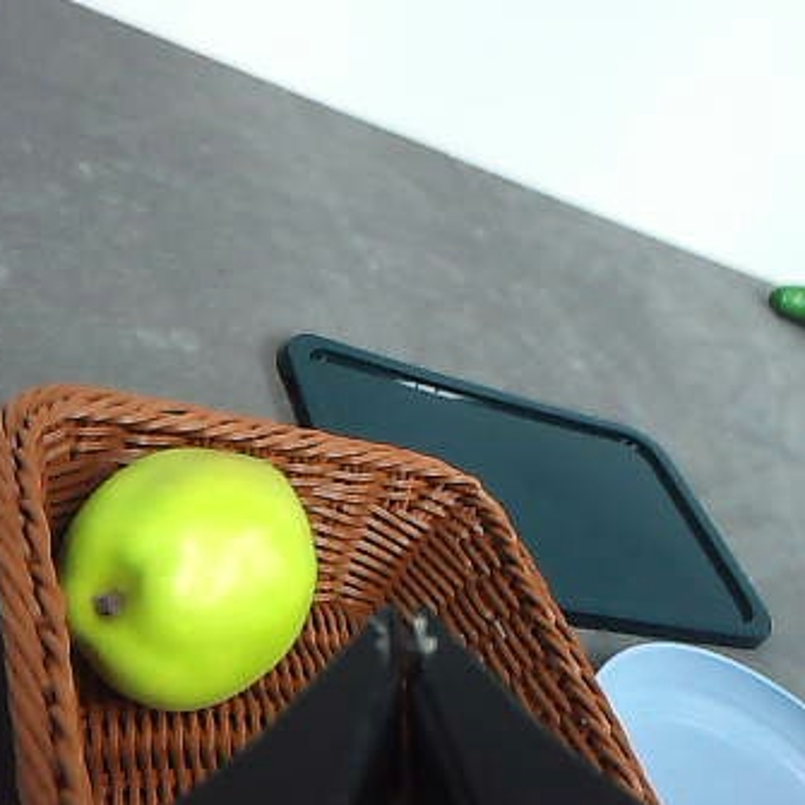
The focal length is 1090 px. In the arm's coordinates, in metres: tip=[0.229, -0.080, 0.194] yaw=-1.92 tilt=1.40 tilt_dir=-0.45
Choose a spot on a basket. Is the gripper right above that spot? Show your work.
Basket: at (39, 568)
Going straight down, the gripper lands: below the picture
Error right in the picture ~ -0.038 m
Error up in the picture ~ 0.115 m
Picture right, in the arm's axes = (cos(yaw), sin(yaw)) = (cos(-1.92), sin(-1.92)) = (-0.342, -0.940)
Picture up, in the arm's axes = (-sin(yaw), cos(yaw)) = (0.940, -0.342)
Move = error right * picture right + error up * picture up = -0.038 * (-0.342, -0.940) + 0.115 * (0.940, -0.342) = (0.121, -0.004) m
Goal = tip + move = (0.229, -0.080) + (0.121, -0.004) = (0.350, -0.084) m
Distance to move = sqrt(0.121**2 + (-0.004)**2) = 0.121 m
Lined up (within 0.02 m)? 0.121 >= 0.02, so no
